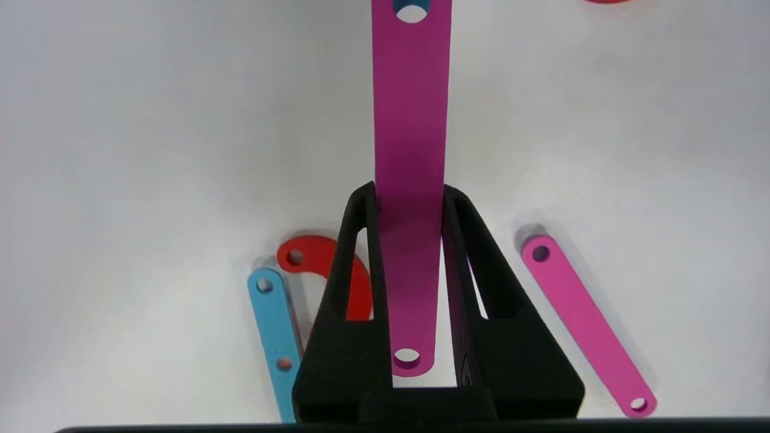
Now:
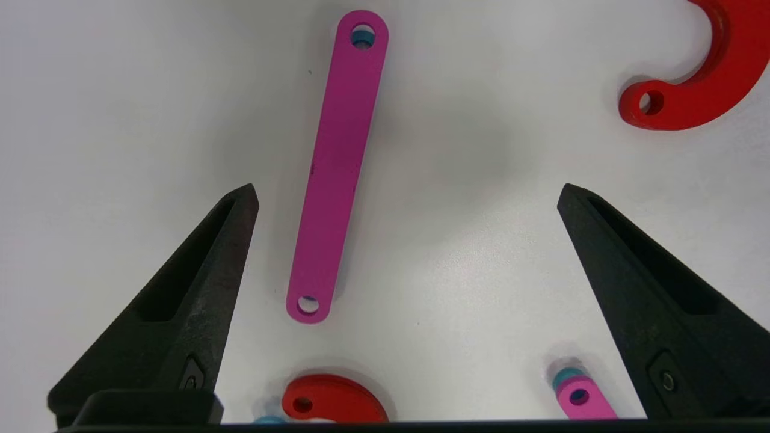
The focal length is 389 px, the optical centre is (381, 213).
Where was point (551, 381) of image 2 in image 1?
[517, 245]
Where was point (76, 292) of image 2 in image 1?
[104, 156]
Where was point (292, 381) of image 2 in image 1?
[285, 242]
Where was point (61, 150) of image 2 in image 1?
[95, 26]
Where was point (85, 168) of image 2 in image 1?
[114, 42]
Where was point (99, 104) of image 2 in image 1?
out of view
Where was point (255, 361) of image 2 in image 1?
[254, 222]
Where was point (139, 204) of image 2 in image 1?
[158, 75]
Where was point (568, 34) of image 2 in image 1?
out of view
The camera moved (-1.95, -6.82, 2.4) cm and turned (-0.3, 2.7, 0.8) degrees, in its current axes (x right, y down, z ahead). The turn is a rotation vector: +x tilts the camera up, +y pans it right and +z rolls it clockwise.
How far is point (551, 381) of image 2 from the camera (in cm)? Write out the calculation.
Same point in image 1: (517, 245)
Lens distortion: small
Corrected for the turn = (517, 245) rotated by (0.3, -2.7, -0.8) degrees = (497, 241)
Parallax in y = 241 - 381 = -140 px
Pixels from centre = 241 - 213 = 28 px
Depth = (focal length * move down - pixels from centre * move ahead) / parallax = (389 * (-6.82) - 28 * 2.4) / (-140) = (-2652.98 - 67.2) / (-140) = -2720.18 / (-140) = 19.4 cm
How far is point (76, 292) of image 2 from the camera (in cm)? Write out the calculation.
Same point in image 1: (104, 156)
Lens distortion: small
Corrected for the turn = (104, 156) rotated by (0.3, -2.7, -0.8) degrees = (74, 156)
Parallax in y = 156 - 292 = -136 px
Pixels from centre = 156 - 213 = -57 px
Depth = (focal length * move down - pixels from centre * move ahead) / parallax = (389 * (-6.82) - (-57) * 2.4) / (-136) = (-2652.98 - (-136.8)) / (-136) = -2516.18 / (-136) = 18.5 cm
